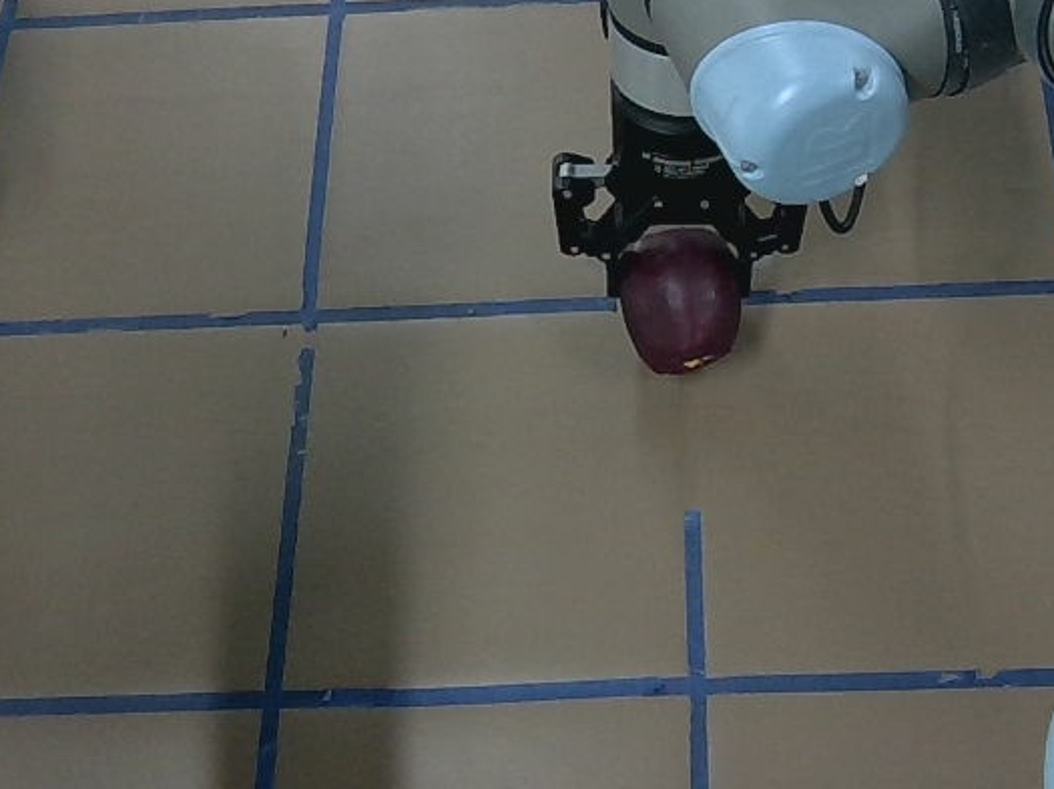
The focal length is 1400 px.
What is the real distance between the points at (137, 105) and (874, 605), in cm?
60.2
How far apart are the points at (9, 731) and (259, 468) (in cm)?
20.0
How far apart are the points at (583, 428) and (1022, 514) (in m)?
0.265
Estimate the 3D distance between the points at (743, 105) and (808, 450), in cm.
34.6
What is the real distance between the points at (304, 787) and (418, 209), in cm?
36.6
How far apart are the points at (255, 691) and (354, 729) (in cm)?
6.4
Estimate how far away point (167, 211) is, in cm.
93.8
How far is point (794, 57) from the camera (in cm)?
52.7
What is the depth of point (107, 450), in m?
0.866
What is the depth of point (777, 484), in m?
0.832
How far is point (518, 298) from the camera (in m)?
0.897
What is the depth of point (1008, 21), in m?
0.555
